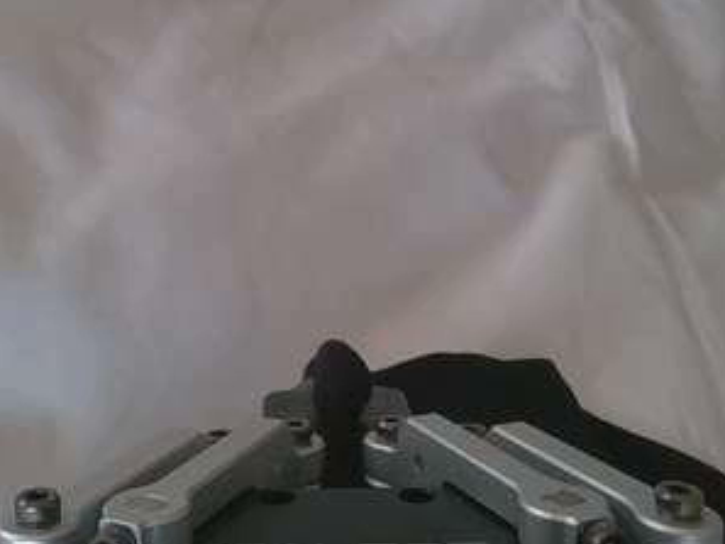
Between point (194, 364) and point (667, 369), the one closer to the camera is point (194, 364).
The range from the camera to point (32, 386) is 20.2 centimetres.
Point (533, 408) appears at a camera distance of 26.3 centimetres.
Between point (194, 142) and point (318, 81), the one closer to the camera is point (194, 142).
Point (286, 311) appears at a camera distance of 25.8 centimetres.
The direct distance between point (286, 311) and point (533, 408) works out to 7.0 centimetres.
